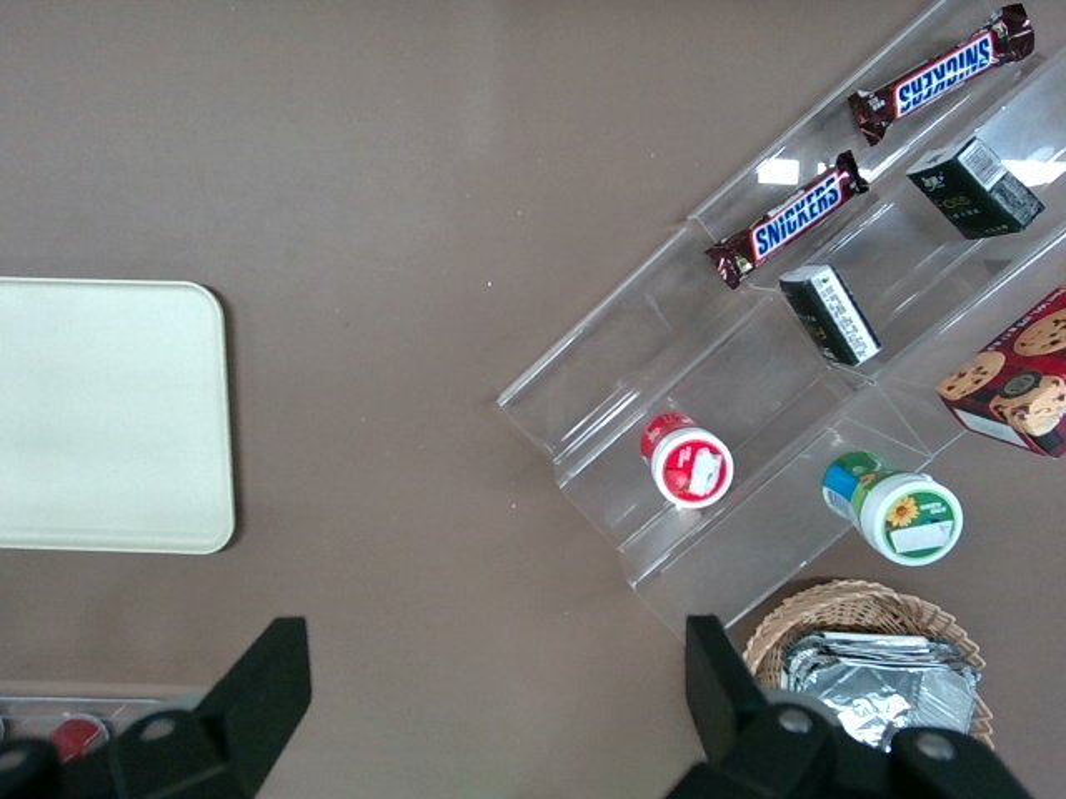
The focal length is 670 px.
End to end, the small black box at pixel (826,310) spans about 0.076 meters.
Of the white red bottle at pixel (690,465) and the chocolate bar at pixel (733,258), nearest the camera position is the white red bottle.
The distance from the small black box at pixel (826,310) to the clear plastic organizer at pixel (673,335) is 0.175 meters.
